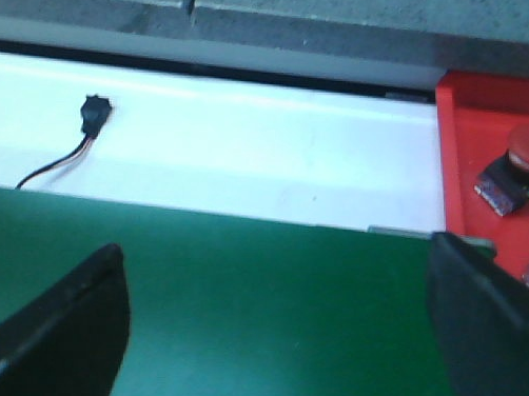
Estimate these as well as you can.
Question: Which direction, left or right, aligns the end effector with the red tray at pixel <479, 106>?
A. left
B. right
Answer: B

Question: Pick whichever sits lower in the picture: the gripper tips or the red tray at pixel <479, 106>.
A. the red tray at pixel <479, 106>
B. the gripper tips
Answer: B

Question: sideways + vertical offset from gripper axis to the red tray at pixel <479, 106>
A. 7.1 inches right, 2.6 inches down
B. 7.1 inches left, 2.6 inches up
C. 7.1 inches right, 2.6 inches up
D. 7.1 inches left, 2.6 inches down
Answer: A

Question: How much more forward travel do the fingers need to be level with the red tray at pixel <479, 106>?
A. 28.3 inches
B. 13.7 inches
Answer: B

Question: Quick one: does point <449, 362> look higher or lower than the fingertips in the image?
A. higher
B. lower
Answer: B

